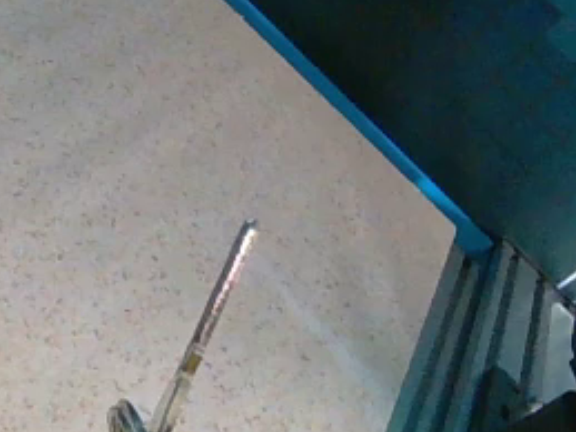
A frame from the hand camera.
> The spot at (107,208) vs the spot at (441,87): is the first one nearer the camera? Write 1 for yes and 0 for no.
1
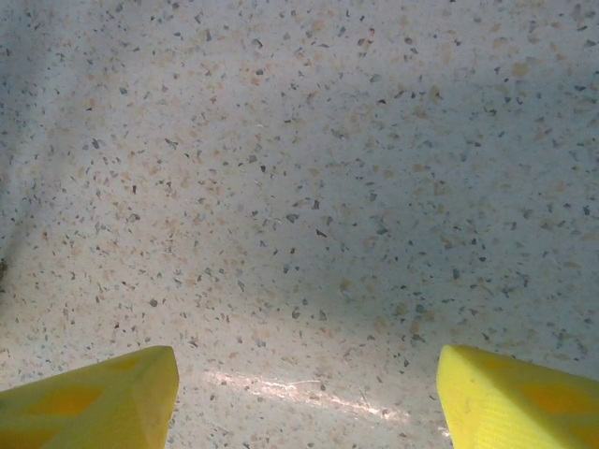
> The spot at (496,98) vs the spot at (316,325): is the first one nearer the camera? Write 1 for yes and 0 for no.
1
